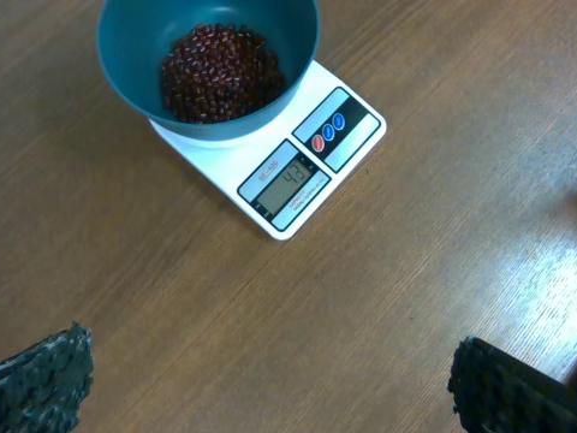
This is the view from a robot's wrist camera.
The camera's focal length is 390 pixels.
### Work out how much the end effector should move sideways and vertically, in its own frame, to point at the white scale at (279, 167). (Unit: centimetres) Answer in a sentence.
To line the gripper up with the white scale at (279, 167) in its own frame, it should move 0.1 centimeters right and 4.2 centimeters down.

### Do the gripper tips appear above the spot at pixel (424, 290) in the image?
No.

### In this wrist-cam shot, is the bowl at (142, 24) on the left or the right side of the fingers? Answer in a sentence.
Relative to the end effector, the bowl at (142, 24) falls on the left.

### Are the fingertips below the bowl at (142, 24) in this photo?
Yes.

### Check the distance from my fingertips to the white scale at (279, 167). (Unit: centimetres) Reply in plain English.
Distance from the fingertips to the white scale at (279, 167): 26.7 centimeters.

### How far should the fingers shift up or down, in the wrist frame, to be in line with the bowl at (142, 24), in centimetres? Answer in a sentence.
From the hand camera's perspective, the bowl at (142, 24) is offset from the gripper centerline by 7.4 centimeters up.

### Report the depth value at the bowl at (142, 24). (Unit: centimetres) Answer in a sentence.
Measured from the camera, the bowl at (142, 24) is 33.2 centimeters away.

